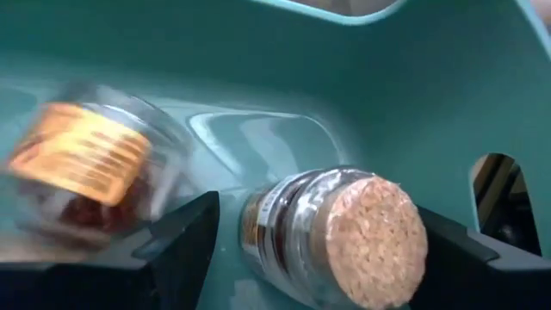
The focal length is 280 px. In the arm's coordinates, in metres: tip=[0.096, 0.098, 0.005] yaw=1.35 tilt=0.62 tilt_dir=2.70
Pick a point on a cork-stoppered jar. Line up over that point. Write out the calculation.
Cork-stoppered jar: pixel (345, 232)
Going straight down, the gripper lands at: (300, 203)
Gap right in the picture ~ -0.001 m
Gap up in the picture ~ -0.010 m
Picture right, in the arm's axes = (cos(yaw), sin(yaw)) = (cos(1.35), sin(1.35)) = (0.219, 0.976)
Picture up, in the arm's axes = (-sin(yaw), cos(yaw)) = (-0.976, 0.219)
Move = gap right * picture right + gap up * picture up = -0.001 * (0.219, 0.976) + (-0.010) * (-0.976, 0.219) = (0.010, -0.003) m
New position = tip + move = (0.096, 0.098) + (0.010, -0.003) = (0.106, 0.095) m
Length of the move = sqrt(0.010**2 + (-0.003)**2) = 0.010 m
Lined up before the move (within 0.02 m)? 0.010 < 0.02, so yes
